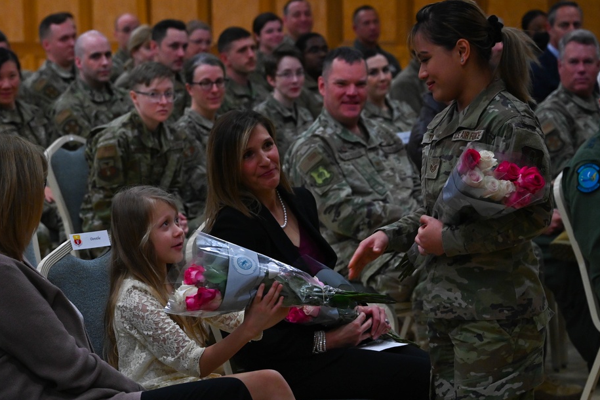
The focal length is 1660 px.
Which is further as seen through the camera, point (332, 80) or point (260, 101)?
point (260, 101)

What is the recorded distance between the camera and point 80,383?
3388mm

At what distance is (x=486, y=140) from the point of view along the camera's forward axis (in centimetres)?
397

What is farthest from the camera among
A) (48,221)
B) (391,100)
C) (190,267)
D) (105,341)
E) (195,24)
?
(195,24)

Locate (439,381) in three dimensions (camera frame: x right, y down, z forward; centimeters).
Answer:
(35, 46, 420)

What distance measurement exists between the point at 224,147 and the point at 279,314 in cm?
106

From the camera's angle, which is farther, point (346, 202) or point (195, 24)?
point (195, 24)

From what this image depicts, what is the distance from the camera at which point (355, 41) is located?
14854 millimetres

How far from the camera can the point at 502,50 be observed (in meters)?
4.08

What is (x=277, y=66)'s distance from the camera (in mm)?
10691

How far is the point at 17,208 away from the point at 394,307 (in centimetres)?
359

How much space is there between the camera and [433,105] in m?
7.62

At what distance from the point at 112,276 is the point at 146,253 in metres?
0.11

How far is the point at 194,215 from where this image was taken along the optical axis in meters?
8.36

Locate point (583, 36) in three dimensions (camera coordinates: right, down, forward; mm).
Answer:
(1549, -895, 9101)

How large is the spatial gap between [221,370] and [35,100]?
7.09 metres

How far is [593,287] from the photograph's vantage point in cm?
589

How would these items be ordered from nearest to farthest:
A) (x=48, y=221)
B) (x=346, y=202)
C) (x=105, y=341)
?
(x=105, y=341) → (x=346, y=202) → (x=48, y=221)

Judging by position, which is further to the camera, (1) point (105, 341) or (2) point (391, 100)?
(2) point (391, 100)

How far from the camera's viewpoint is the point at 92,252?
6915 millimetres

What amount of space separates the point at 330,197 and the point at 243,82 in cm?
546

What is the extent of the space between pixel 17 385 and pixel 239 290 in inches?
26.9

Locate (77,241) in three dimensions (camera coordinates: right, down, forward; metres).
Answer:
(-0.63, 0.12, 4.73)
